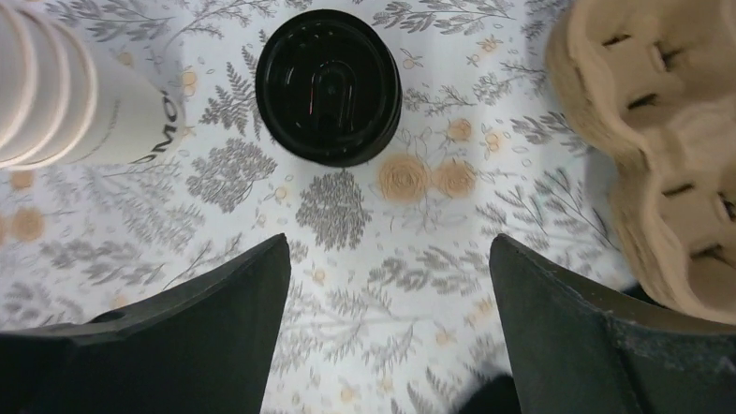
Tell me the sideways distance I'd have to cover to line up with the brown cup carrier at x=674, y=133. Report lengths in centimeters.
Right by 16.4 cm.

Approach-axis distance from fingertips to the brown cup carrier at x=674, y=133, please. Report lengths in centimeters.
9.3 cm.

